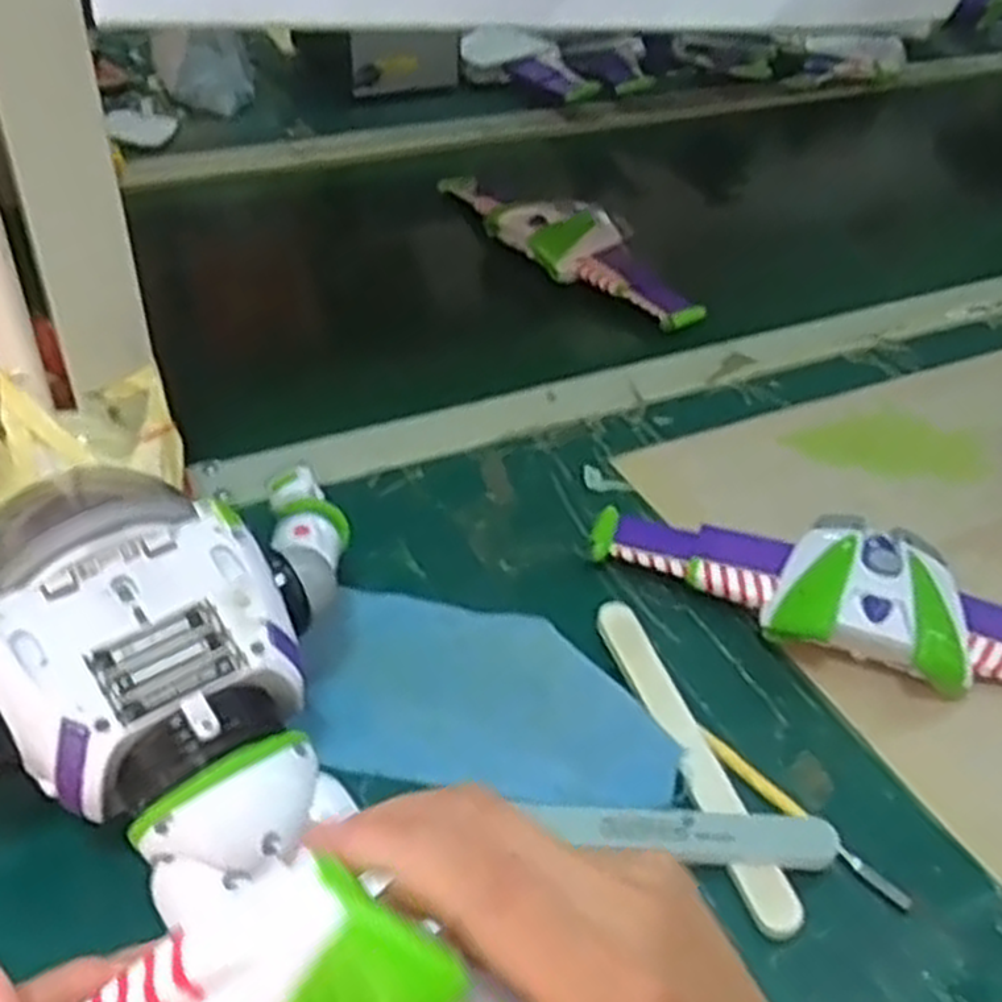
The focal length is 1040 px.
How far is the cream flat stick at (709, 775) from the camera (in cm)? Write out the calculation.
Opposite edges: (609, 600), (790, 937)
Physical size ≈ 17.5 cm
Size in the image = sqrt((790 - 609)^2 + (937 - 600)^2) = 383 px
Distance from the camera = focal length * physical size / size in the image = 1040 * 17.5 / 383 = 47.5 cm
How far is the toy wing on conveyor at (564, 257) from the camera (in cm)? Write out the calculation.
Opposite edges: (463, 176), (683, 329)
Physical size ≈ 22.0 cm
Size in the image = sqrt((683 - 463)^2 + (329 - 176)^2) = 268 px
Distance from the camera = focal length * physical size / size in the image = 1040 * 22.0 / 268 = 85.4 cm
